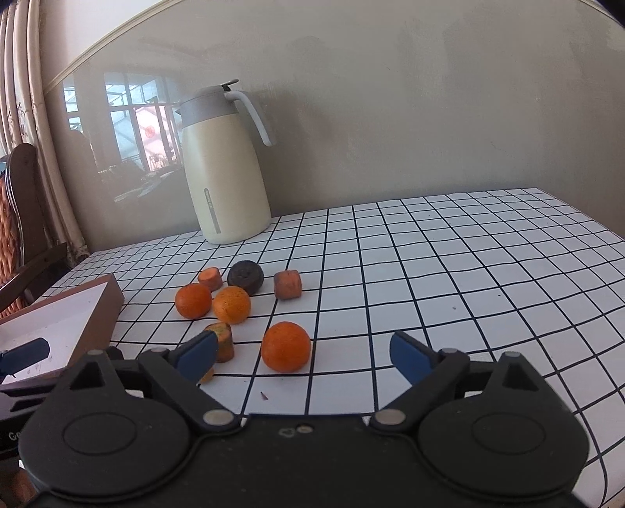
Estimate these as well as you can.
lens-to-pixel 357,58 distance: 0.438 m
estimated depth of pixel 543,210: 0.369 m
real distance pixel 427,76 to pixel 357,58: 0.139 m
pixel 376,103 ↔ pixel 541,137 distance: 0.391 m
